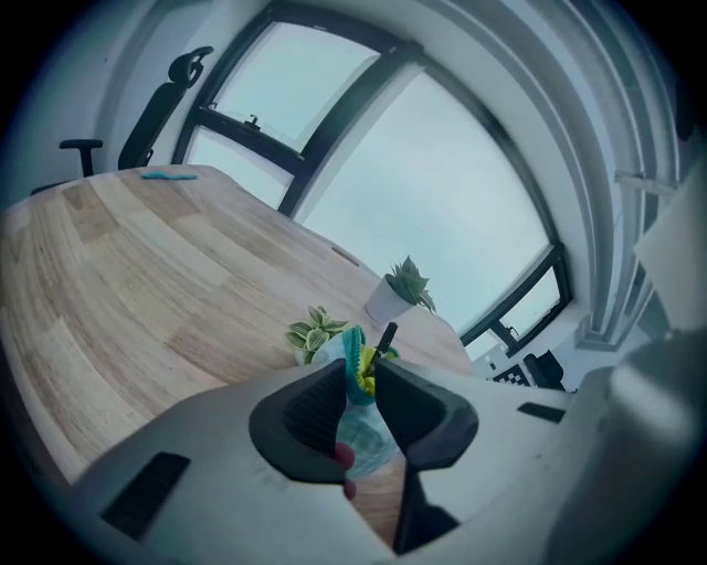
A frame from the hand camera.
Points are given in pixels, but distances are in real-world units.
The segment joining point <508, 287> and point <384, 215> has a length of 117.2 centimetres.
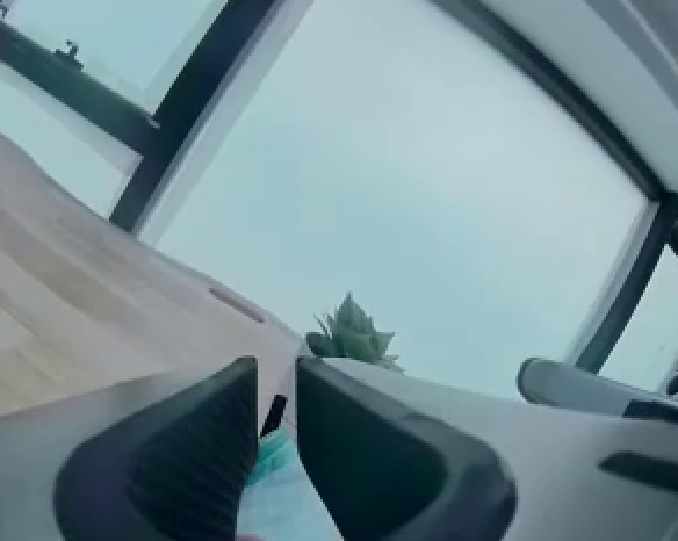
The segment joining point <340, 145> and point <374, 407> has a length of 97.6 centimetres.
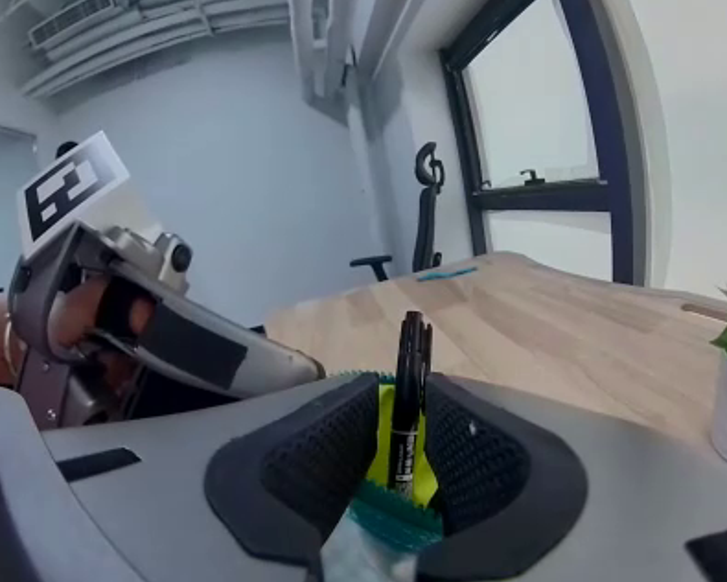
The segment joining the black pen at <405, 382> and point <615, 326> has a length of 42.4 centimetres.
